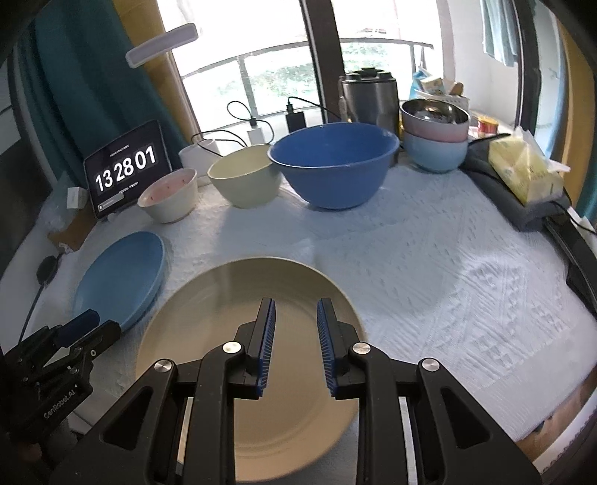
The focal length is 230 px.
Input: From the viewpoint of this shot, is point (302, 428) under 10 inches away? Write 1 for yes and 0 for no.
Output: 1
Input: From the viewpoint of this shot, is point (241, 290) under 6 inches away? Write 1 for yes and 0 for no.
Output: 0
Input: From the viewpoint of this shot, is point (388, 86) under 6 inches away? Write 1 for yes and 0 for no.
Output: 0
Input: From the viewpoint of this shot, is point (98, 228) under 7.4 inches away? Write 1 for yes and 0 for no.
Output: 0
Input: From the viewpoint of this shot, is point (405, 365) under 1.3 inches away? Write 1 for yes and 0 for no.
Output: 0
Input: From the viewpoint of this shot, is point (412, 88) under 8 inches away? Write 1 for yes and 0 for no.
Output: 0
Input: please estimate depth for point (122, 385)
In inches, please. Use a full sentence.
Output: From the viewpoint of this photo, point (122, 385) is 6.3 inches away.
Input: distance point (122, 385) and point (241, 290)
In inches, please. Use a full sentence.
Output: The distance separating point (122, 385) and point (241, 290) is roughly 7.1 inches.
